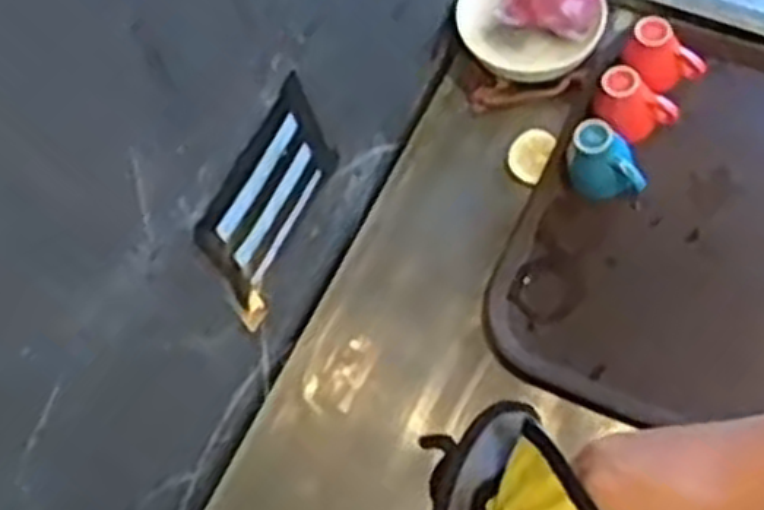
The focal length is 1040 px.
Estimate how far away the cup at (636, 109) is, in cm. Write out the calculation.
Endpoints: (608, 68), (673, 123)
True span ~ 8.1 cm
Apparent span = sqrt((673 - 608)**2 + (123 - 68)**2) = 85 px
Depth = focal length * true span / apparent span = 1040 * 8.1 / 85 = 99.1 cm
